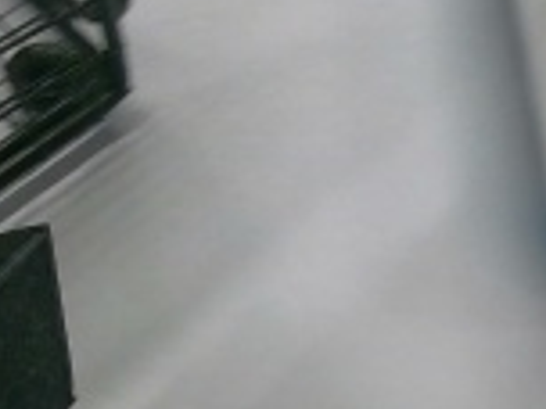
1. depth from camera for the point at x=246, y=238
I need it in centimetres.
15.1 centimetres from the camera.
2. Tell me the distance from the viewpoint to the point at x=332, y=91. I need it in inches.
Approximately 6.6 inches.
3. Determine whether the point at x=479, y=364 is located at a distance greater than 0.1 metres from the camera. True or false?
true
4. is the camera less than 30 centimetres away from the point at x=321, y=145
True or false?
true
